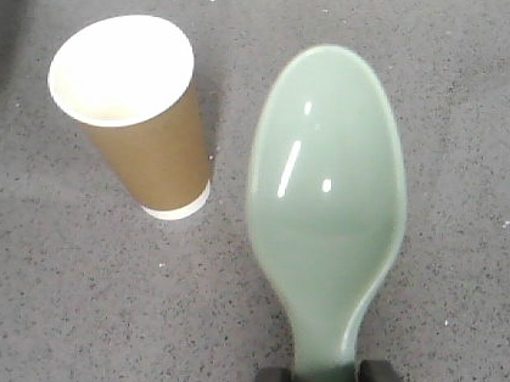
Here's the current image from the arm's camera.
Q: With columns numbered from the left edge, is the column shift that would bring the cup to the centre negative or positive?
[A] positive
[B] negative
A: [A]
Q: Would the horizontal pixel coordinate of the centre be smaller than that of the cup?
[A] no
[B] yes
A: [A]
